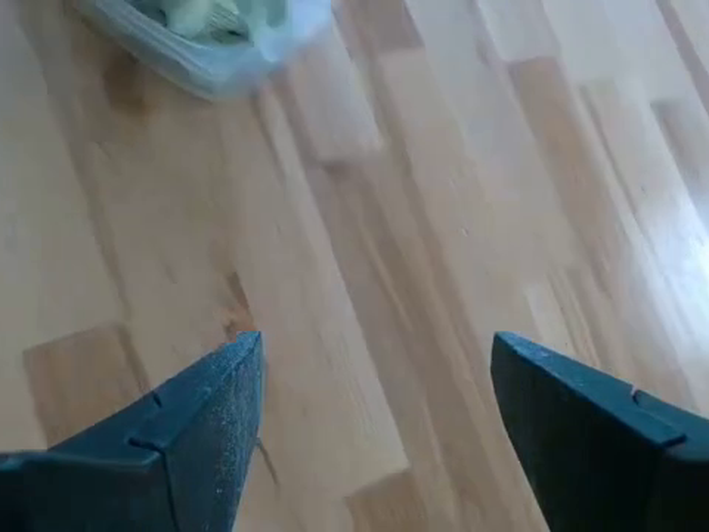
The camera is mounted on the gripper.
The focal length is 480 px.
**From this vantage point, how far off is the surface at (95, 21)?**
8.3 inches.

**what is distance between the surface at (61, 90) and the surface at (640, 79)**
12.7 inches.

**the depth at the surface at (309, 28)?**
9.1 inches.

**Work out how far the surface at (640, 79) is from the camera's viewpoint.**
11.8 inches.

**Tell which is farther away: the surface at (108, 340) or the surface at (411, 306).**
The surface at (411, 306).

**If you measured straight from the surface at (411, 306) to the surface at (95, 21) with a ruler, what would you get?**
7.6 inches.

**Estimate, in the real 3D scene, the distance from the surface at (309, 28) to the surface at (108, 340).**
6.7 inches.

